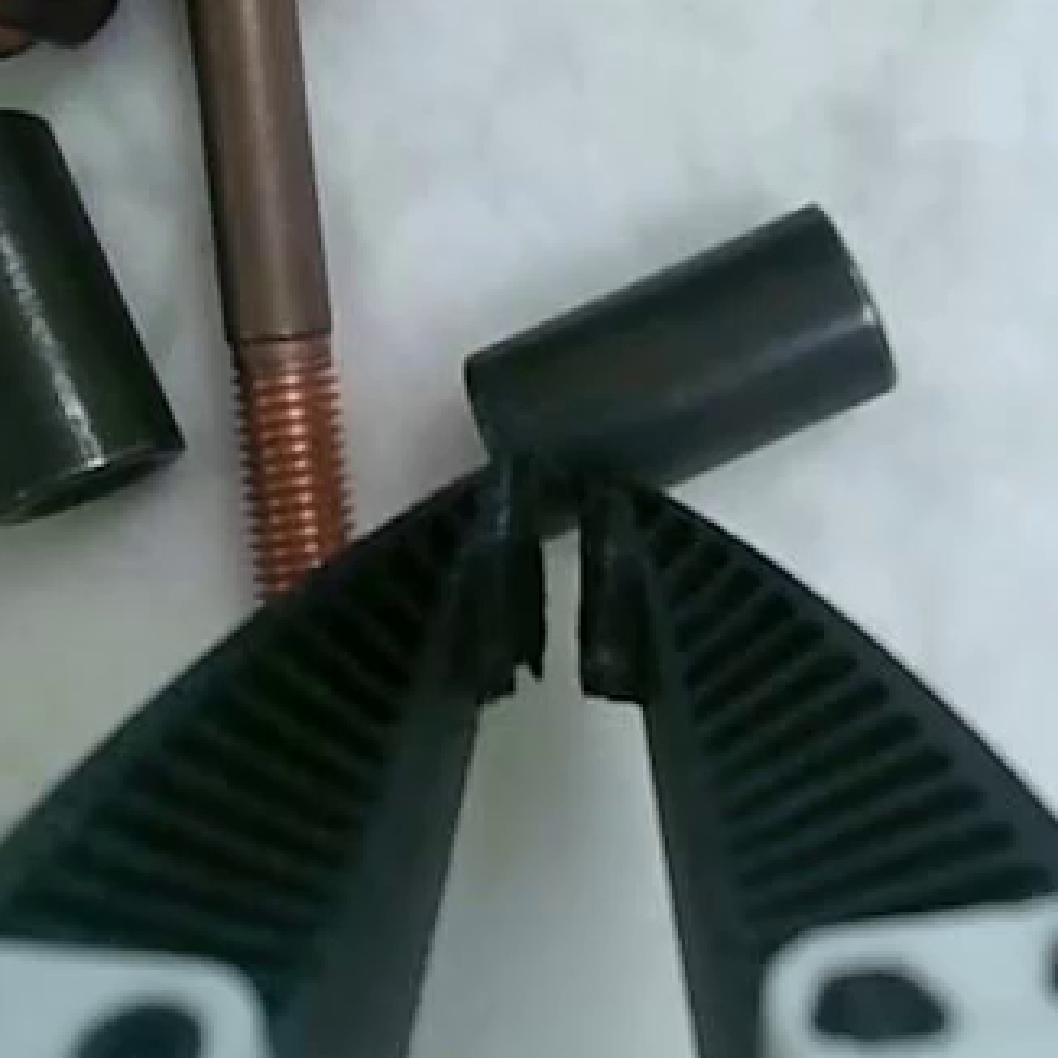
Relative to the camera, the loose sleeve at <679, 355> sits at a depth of 5in.
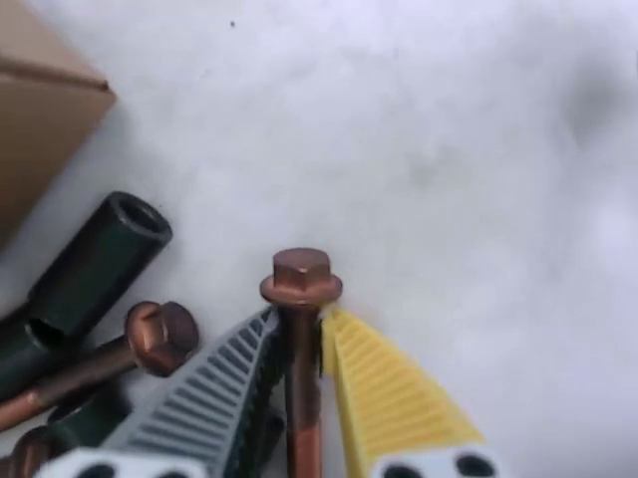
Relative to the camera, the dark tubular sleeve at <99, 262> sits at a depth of 5in.
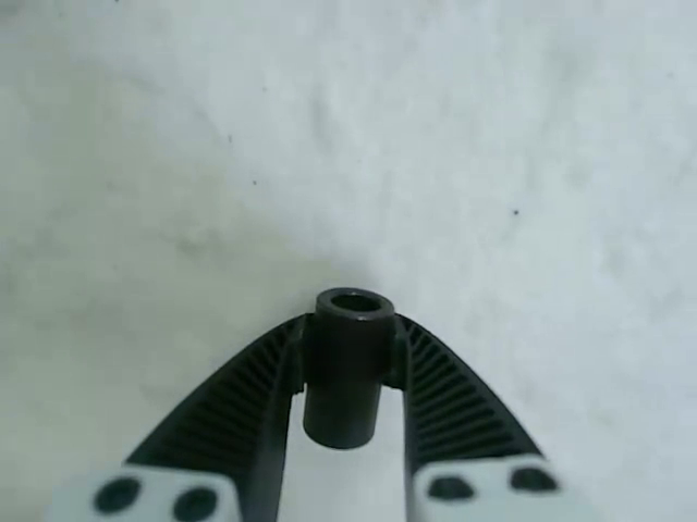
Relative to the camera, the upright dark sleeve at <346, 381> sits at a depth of 4in.
